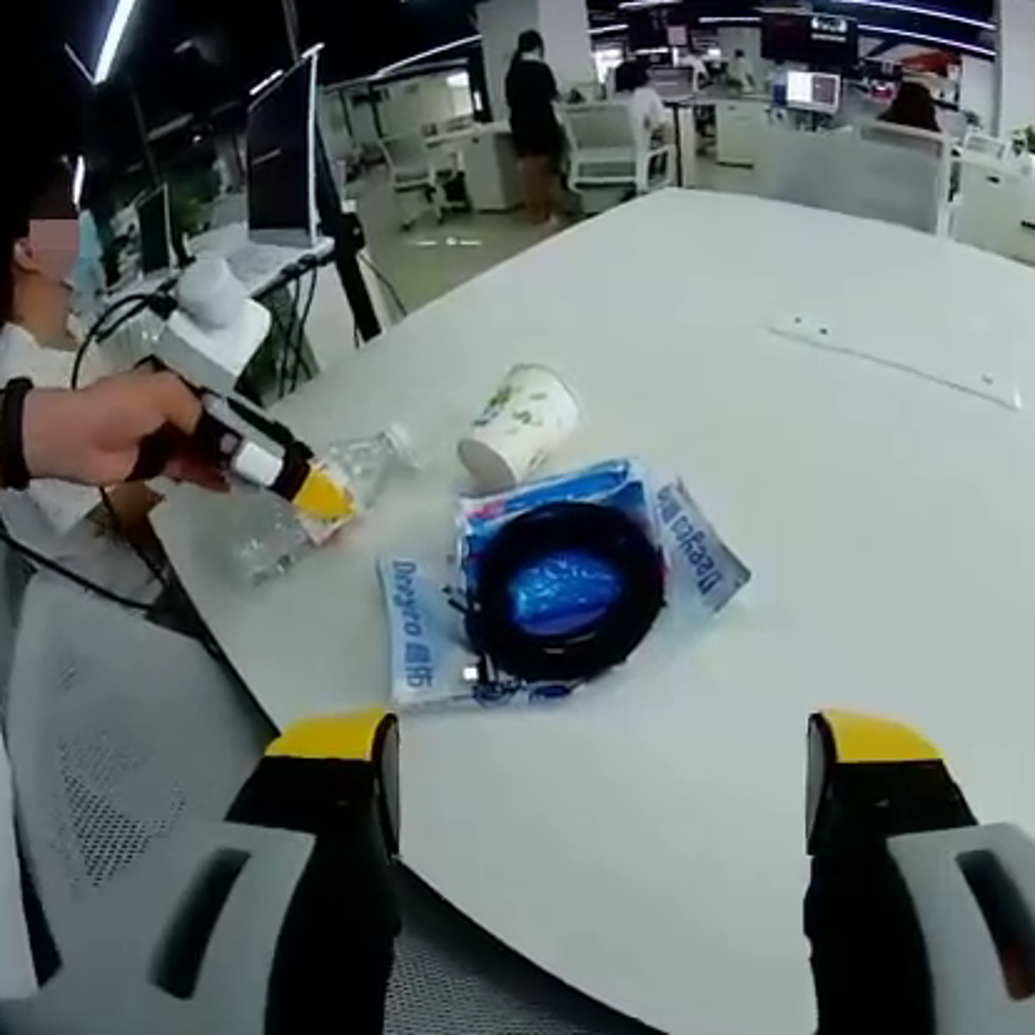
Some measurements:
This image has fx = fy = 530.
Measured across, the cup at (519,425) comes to 6cm.
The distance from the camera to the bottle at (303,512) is 33cm.
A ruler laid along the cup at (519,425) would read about 9cm.
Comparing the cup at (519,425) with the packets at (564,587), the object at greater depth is the cup.
